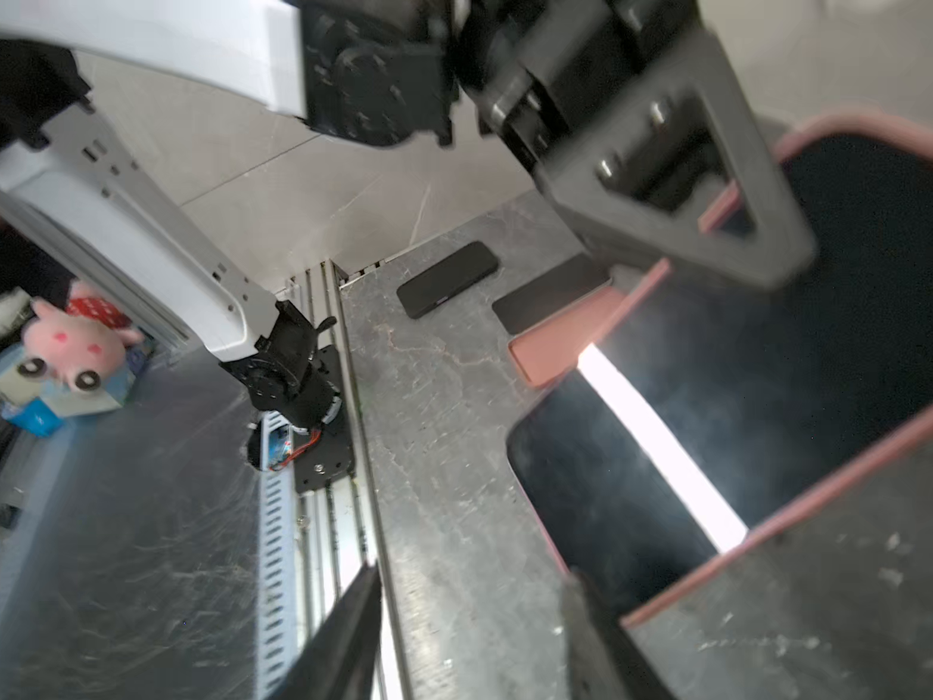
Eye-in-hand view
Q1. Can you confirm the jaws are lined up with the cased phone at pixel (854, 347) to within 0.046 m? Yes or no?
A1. No.

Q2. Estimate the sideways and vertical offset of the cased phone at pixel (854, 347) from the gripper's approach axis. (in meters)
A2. 0.099 m right / 0.044 m up.

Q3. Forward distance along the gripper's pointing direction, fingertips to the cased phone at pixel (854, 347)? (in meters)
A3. About 0.030 m.

